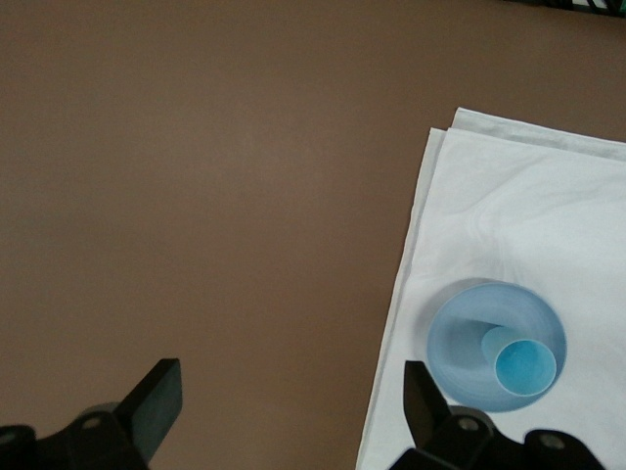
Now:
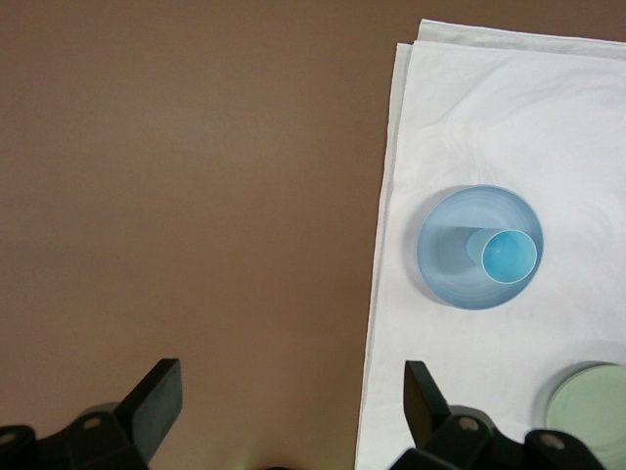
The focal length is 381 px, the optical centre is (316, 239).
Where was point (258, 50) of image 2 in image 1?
[291, 119]
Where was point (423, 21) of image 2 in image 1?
[459, 109]
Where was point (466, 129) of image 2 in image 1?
[493, 222]
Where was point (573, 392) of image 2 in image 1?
out of view
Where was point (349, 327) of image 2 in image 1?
[348, 406]
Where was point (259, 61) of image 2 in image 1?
[291, 130]
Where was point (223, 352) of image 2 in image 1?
[217, 411]
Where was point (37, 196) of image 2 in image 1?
[64, 231]
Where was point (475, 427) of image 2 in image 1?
on the gripper
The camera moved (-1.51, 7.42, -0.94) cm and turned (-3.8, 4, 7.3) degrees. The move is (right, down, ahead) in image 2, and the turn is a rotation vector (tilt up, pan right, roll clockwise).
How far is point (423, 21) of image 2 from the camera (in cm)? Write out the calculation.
Match in image 1: (459, 109)
Lens distortion: small
Without the rotation = (459, 109) rotated by (3.8, -4, -7.3) degrees = (414, 68)
Parallax in y = 68 - 21 = 47 px
Pixels from centre = 68 - 239 = -171 px
Depth = (focal length * move down - pixels from centre * move ahead) / parallax = (381 * 7.42 - (-171) * (-0.94)) / 47 = (2827.02 - 160.74) / 47 = 2666.28 / 47 = 56.7 cm
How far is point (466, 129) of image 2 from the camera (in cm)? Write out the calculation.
Match in image 1: (493, 222)
Lens distortion: small
Without the rotation = (493, 222) rotated by (3.8, -4, -7.3) degrees = (458, 177)
Parallax in y = 177 - 129 = 48 px
Pixels from centre = 177 - 239 = -62 px
Depth = (focal length * move down - pixels from centre * move ahead) / parallax = (381 * 7.42 - (-62) * (-0.94)) / 48 = (2827.02 - 58.28) / 48 = 2768.74 / 48 = 57.7 cm
